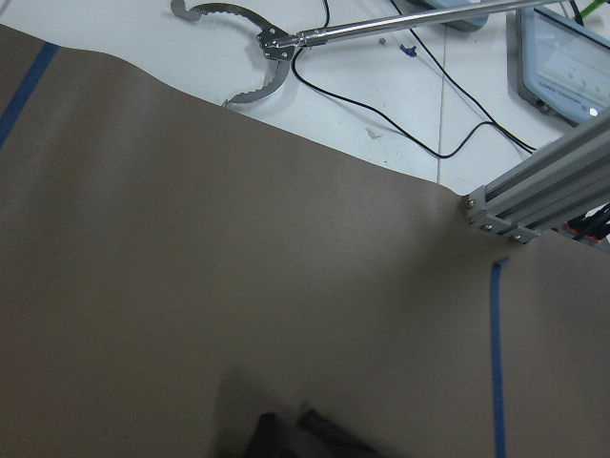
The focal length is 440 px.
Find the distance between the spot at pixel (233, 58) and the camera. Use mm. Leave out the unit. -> 538
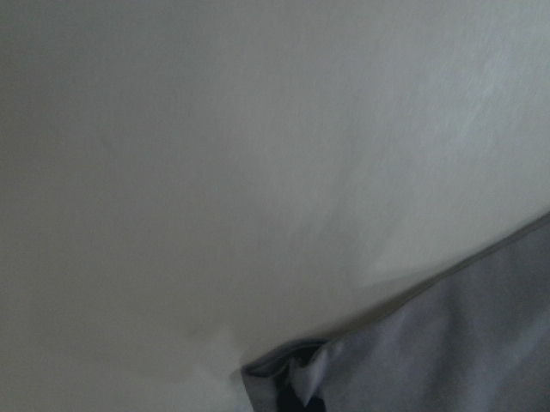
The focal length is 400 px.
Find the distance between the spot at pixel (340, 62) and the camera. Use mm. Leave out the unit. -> 166
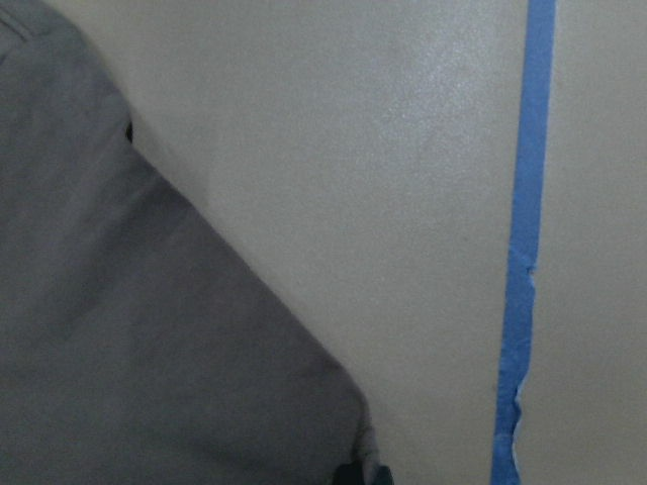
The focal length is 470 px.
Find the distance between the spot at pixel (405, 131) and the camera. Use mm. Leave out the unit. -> 172
